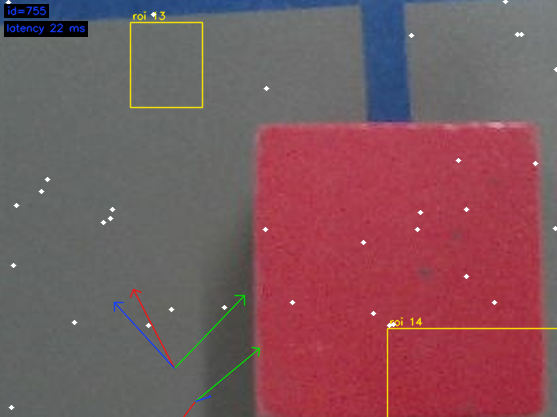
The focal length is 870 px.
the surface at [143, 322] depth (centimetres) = 20.3
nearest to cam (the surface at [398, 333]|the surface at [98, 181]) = surface at [398, 333]
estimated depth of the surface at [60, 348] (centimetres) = 20.5
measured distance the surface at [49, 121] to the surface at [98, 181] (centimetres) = 1.8
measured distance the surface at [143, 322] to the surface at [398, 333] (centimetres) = 7.5
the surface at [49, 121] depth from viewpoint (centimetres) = 20.5
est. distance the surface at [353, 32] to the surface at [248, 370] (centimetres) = 8.1
